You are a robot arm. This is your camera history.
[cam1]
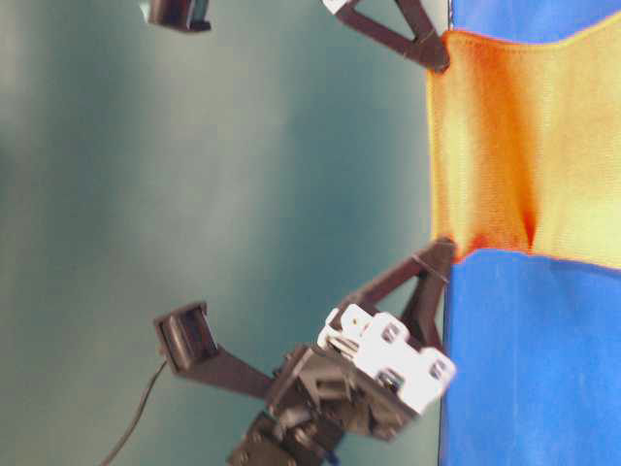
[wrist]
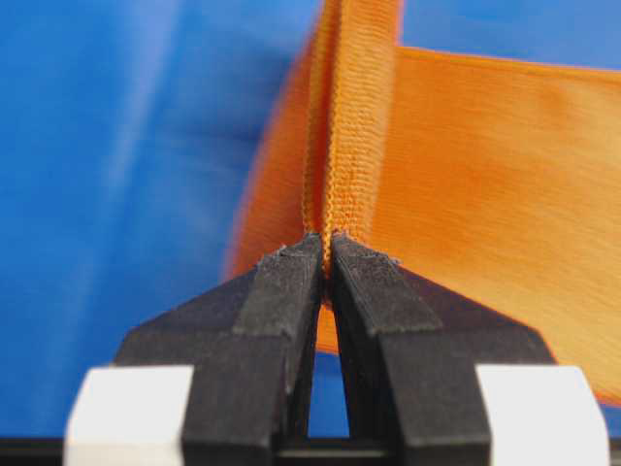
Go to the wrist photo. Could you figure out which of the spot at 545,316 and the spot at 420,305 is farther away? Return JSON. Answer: {"value": "spot at 545,316"}
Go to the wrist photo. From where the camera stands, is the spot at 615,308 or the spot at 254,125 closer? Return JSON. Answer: {"value": "spot at 615,308"}
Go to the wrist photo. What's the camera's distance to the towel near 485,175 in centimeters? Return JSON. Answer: {"value_cm": 24.7}
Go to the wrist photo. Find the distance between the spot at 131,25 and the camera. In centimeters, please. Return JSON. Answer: {"value_cm": 31.0}
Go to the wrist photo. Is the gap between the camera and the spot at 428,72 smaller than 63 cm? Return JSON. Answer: {"value": true}
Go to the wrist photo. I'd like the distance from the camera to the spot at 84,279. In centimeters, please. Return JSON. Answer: {"value_cm": 26.0}
